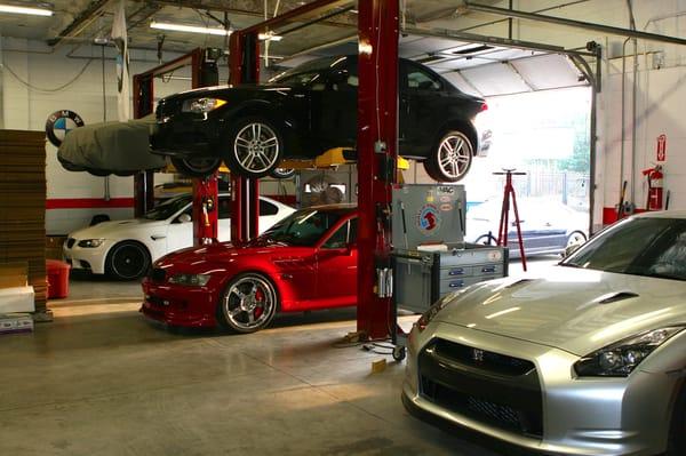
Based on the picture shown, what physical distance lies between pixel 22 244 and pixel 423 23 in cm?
784

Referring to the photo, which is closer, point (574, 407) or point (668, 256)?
point (574, 407)

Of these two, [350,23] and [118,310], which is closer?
[118,310]

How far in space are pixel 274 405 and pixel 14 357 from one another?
2784mm

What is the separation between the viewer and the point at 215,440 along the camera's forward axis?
4.12 m

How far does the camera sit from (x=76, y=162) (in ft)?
31.5

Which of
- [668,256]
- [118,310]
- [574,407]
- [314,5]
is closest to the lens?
[574,407]

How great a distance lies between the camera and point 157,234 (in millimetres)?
11086

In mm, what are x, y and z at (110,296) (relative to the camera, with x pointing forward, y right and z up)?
(9578, -3168, -934)

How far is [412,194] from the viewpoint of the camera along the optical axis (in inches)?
246

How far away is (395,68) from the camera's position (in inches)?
258

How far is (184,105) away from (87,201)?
886 centimetres

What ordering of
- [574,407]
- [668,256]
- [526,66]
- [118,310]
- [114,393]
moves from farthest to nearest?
[526,66]
[118,310]
[114,393]
[668,256]
[574,407]

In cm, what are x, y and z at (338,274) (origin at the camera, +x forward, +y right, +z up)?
(753, -4, -50)

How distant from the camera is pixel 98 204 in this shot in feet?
49.5

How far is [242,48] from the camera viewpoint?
888cm

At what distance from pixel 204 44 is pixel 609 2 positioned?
26.6 ft

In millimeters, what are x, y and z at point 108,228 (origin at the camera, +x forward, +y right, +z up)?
(11086, -3703, 0)

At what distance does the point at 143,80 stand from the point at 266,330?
7219 millimetres

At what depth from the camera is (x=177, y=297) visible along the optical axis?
6965 millimetres

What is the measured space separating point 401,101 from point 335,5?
122cm

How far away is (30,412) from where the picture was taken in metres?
4.63

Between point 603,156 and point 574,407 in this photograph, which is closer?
point 574,407
